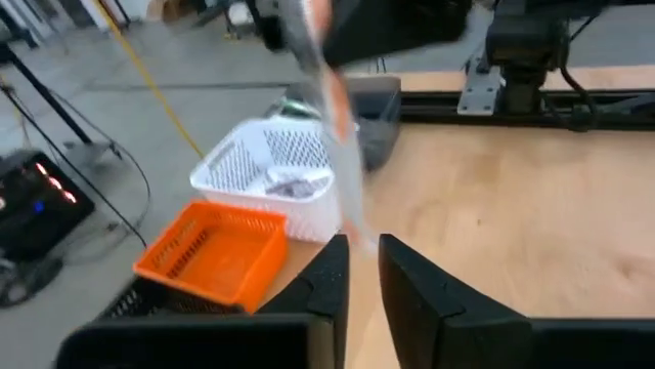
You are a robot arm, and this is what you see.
What is the projected distance from the fingertips to the white bin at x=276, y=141 along the approach direction (cm)?
In the gripper's forward direction, the gap from the tips to the white bin measures 40.2 cm.
How should I move, left or right, to get my gripper in line with the white bin?
In the photo, the white bin is found to the left of the gripper.
